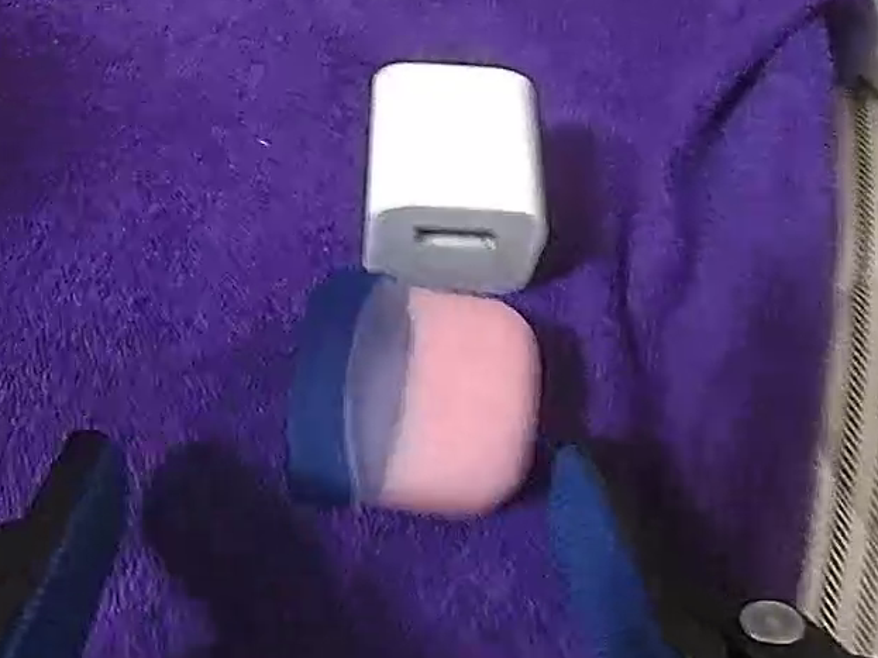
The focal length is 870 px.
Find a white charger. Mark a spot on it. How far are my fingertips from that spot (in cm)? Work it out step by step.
Where the fingertips would meet: at (348, 466), depth ~ 12.9 cm
White charger: at (451, 219), depth ~ 13.0 cm
Ahead = object depth - fingertip depth = 13.0 - 12.9 = 0.1 cm
Right of the fingertips ~ 1.6 cm
Down from the fingertips ~ -3.8 cm
Distance = sqrt(ahead**2 + right**2 + down**2) = sqrt(0.1**2 + 1.6**2 + (-3.8)**2) = 4.1 cm
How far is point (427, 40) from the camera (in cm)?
17.4
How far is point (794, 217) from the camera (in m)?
0.123
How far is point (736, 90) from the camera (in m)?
0.143
